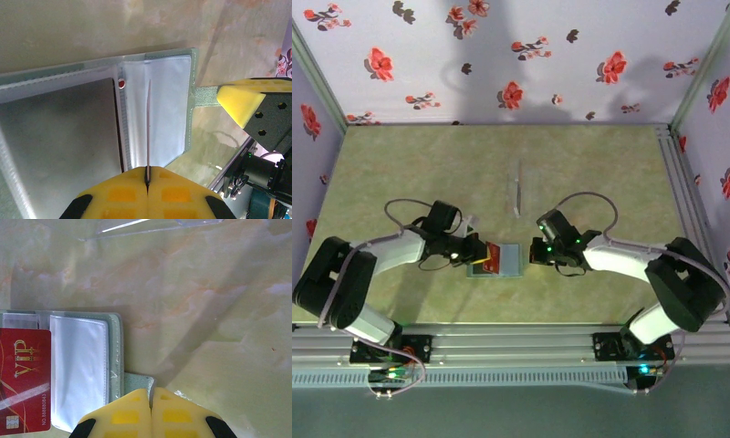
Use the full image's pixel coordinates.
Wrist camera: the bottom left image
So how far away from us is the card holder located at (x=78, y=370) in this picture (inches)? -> 5.4 inches.
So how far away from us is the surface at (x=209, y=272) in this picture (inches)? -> 3.8 inches.
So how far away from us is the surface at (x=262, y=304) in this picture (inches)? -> 3.4 inches.
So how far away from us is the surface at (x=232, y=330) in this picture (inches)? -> 3.7 inches.
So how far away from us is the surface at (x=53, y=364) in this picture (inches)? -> 5.8 inches.
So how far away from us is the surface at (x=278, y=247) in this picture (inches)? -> 3.2 inches.
